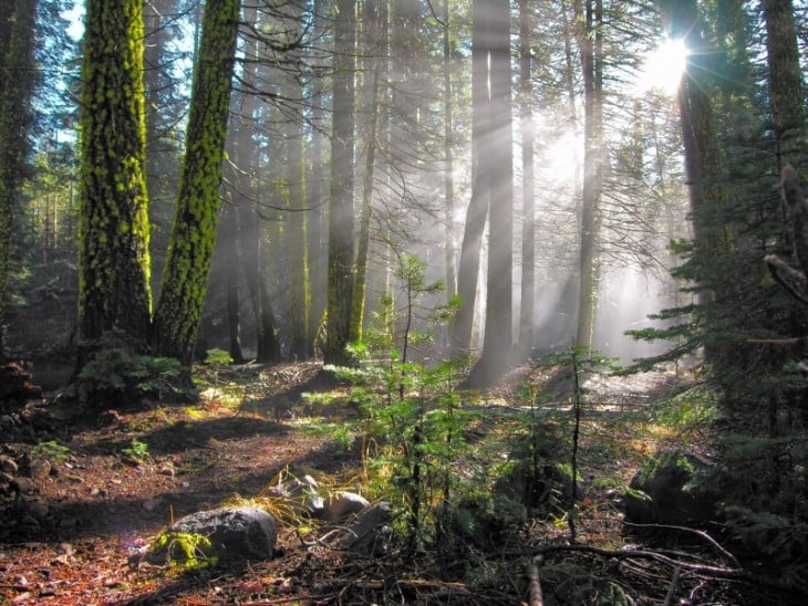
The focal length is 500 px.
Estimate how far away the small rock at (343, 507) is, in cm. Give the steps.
Endpoints: (324, 519), (364, 497)
Physical span ≈ 32.9 cm
Span in the image = √((364 − 324)² + (519 − 497)²) = 46 px
Depth = focal length × physical span / span in the image = 500 × 32.9 / 46 = 357.6 cm
